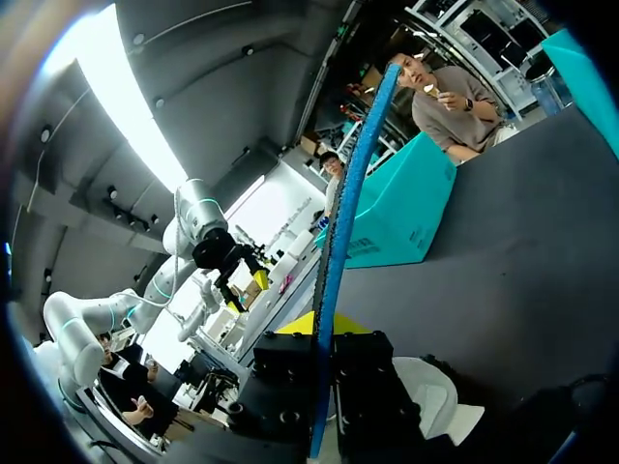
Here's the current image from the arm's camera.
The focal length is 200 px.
**Question:** what is distance of pixel (x=357, y=272) to the camera
Report lengths in meters. Round it.
**Answer:** About 0.6 meters from the camera.

**Question:** Compared with the insole at (x=353, y=203), is pixel (x=280, y=221) farther from the camera? Write 1 for yes and 0 for no.
**Answer:** 1

**Question:** What's the distance to pixel (x=268, y=237) from the camera position, in meters? Round it.
**Answer:** Maybe 4.6 meters.

